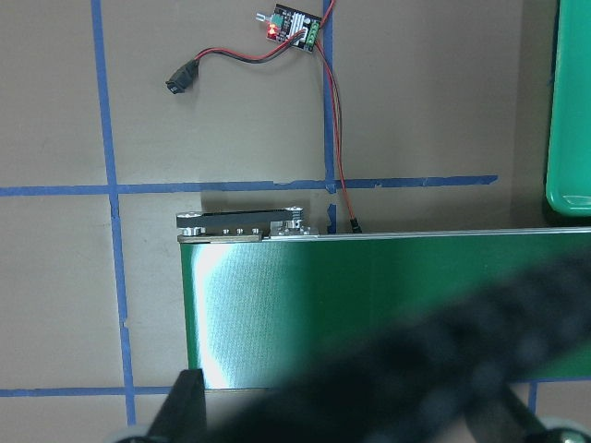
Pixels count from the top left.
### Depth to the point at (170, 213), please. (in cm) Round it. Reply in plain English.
The picture puts the point at (170, 213) at a depth of 48 centimeters.

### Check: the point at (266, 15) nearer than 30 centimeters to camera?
Nope

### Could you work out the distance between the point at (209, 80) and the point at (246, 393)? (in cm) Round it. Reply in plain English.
Taking depth into account, the point at (209, 80) and the point at (246, 393) are 36 centimeters apart.

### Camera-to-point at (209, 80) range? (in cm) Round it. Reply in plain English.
The point at (209, 80) has a depth from the camera of 46 centimeters.

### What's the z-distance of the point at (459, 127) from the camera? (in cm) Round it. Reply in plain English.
The distance between the camera and the point at (459, 127) comes out to 47 centimeters.

